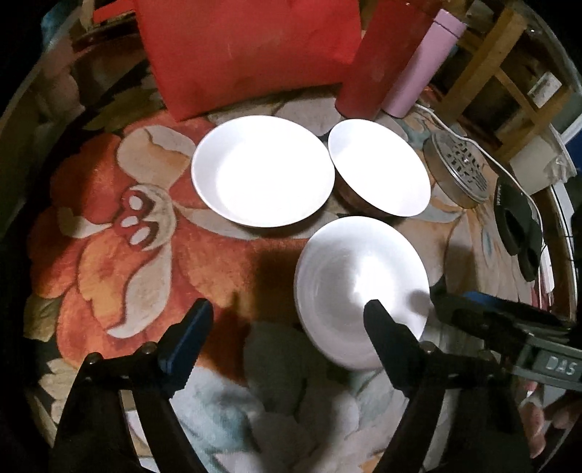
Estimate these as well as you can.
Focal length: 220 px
Query: Of the spot at (x=176, y=132) and the spot at (x=306, y=390), which is a longer way from the camera? Use a full sentence.
Result: For the spot at (x=176, y=132) versus the spot at (x=306, y=390), the deeper object is the spot at (x=176, y=132).
Query: Length of the straight line joining the spot at (x=269, y=345) and the spot at (x=306, y=390) (metres)? Use a full sentence.
Result: distance from the spot at (x=269, y=345) to the spot at (x=306, y=390) is roughly 0.051 meters
Query: Checking: how far is the spot at (x=232, y=254) from the spot at (x=176, y=132) (metres)? Use a full sentence.
Result: From the spot at (x=232, y=254) to the spot at (x=176, y=132) it is 0.167 meters.
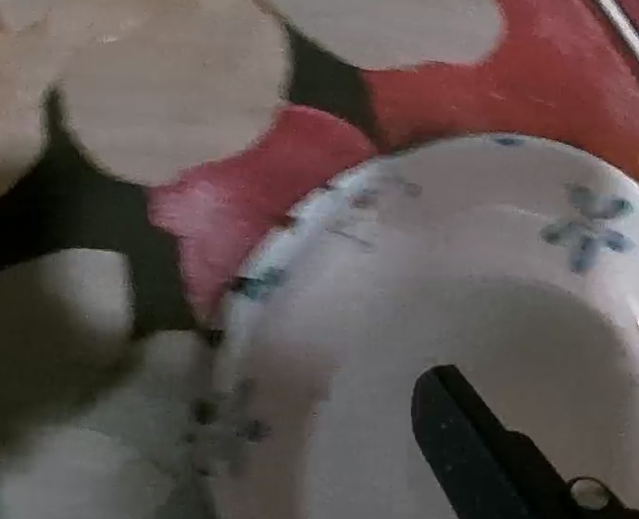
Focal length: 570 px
Query: Length of the straight line joining the spot at (x=75, y=370) and the spot at (x=131, y=278) (metres)? Use a full sentence.
Result: distance from the spot at (x=75, y=370) to the spot at (x=131, y=278) is roughly 0.046 meters
Query: Checking: how far is the spot at (x=130, y=119) from the spot at (x=89, y=2) (metres)? Use a full sentence.
Result: From the spot at (x=130, y=119) to the spot at (x=89, y=2) it is 0.073 meters.
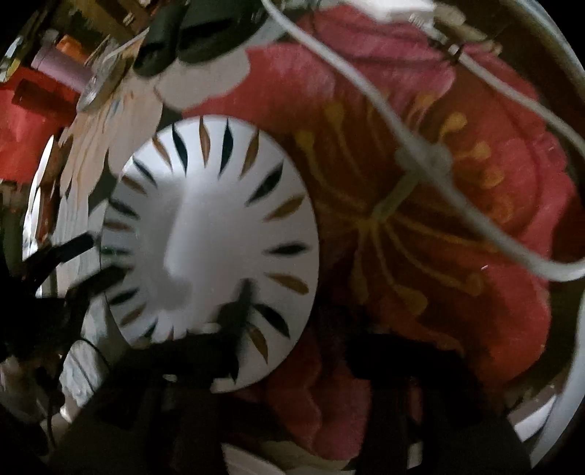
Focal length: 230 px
Query: Length of the straight line joining the spot at (x=105, y=272) and the spot at (x=449, y=93) (metres)? Use a full sentence.
Result: distance from the spot at (x=105, y=272) to the spot at (x=449, y=93) is roughly 0.311 meters
Query: Checking: how far is the spot at (x=355, y=245) from the spot at (x=132, y=239) (metres)? Use a full sentence.
Result: From the spot at (x=355, y=245) to the spot at (x=132, y=239) it is 0.188 meters.
